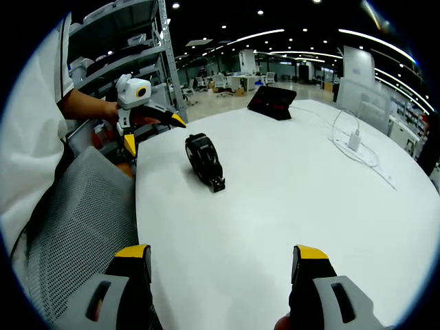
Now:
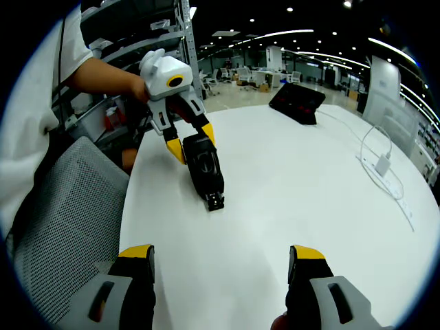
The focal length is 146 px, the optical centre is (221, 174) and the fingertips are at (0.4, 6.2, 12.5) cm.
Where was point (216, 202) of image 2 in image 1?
[218, 184]
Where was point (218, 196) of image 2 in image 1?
[219, 179]
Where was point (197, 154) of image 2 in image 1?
[200, 146]
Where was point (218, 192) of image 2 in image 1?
[218, 176]
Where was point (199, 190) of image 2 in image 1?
[203, 178]
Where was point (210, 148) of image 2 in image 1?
[209, 143]
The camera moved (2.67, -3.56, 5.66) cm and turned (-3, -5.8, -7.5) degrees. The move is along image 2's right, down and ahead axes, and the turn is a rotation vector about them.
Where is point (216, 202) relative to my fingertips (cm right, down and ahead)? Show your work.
Match in image 1: (218, 184)
Lens distortion: small
Corrected for the turn = (218, 184) rotated by (3, 5.8, 7.5) degrees = (232, 177)
Parallax in y = 177 - 202 = -25 px
Pixels from centre = 177 - 174 = 3 px
Depth = (focal length · move down - pixels from centre · move ahead) / parallax = (146 · (-3.56) - 3 · 5.66) / (-25) = (-519.76 - 16.98) / (-25) = -536.74 / (-25) = 21.5 cm
Right of the camera = (x - centre x) · depth / focal length = (216 - 221) · 21.5 / 146 = -0.7 cm
Down from the camera = (y - centre y) · depth / focal length = (202 - 174) · 21.5 / 146 = 4.1 cm
From the fingertips = (right, down, depth) - fingertips = (-0.7, 4.1, 21.5) - (0.4, 6.2, 12.5) = (-1.1, -2.1, 9.0) cm
Would the fingertips close on that exact spot? no
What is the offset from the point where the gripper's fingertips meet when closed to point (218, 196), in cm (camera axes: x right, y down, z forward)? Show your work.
Match in image 1: (219, 179)
Lens distortion: small
Corrected for the turn = (219, 179) rotated by (3, 5.8, 7.5) degrees = (234, 172)
Parallax in y = 172 - 196 = -24 px
Pixels from centre = 172 - 174 = -2 px
Depth = (focal length · move down - pixels from centre · move ahead) / parallax = (146 · (-3.56) - (-2) · 5.66) / (-24) = (-519.76 - (-11.32)) / (-24) = -508.44 / (-24) = 21.2 cm
Right of the camera = (x - centre x) · depth / focal length = (218 - 221) · 21.2 / 146 = -0.4 cm
Down from the camera = (y - centre y) · depth / focal length = (196 - 174) · 21.2 / 146 = 3.2 cm
From the fingertips = (right, down, depth) - fingertips = (-0.4, 3.2, 21.2) - (0.4, 6.2, 12.5) = (-0.8, -3.0, 8.7) cm
Would the fingertips close on that exact spot? no
